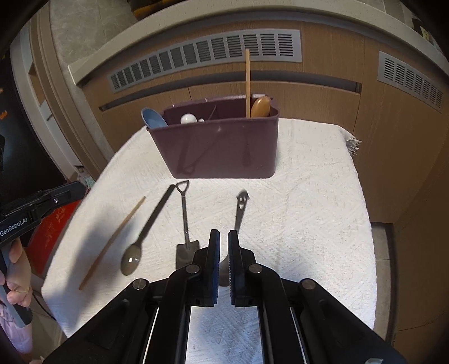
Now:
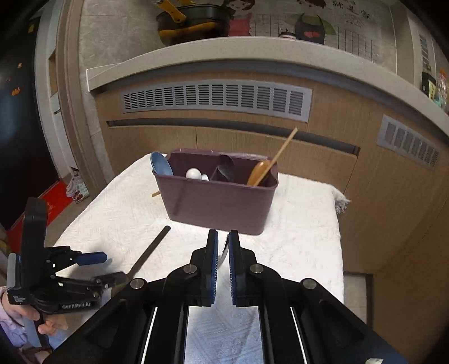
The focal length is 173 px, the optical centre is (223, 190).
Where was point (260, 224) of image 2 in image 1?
[270, 165]
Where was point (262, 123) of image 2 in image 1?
[255, 69]
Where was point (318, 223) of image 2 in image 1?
[332, 160]
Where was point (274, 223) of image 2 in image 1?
[285, 164]
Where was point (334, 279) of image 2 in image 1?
[359, 217]
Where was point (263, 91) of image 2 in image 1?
[250, 38]
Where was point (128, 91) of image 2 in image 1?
[114, 72]
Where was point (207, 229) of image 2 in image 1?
[214, 179]
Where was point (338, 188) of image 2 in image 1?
[346, 128]
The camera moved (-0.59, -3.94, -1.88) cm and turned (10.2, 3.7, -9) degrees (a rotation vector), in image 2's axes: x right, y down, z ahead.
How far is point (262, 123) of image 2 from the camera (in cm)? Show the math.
Match in image 1: (255, 69)
Lens distortion: too large to triangulate
Estimated depth ≈ 38.3 cm
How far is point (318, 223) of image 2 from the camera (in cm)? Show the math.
Match in image 1: (332, 160)
Lens distortion: too large to triangulate
Estimated depth ≈ 29.7 cm
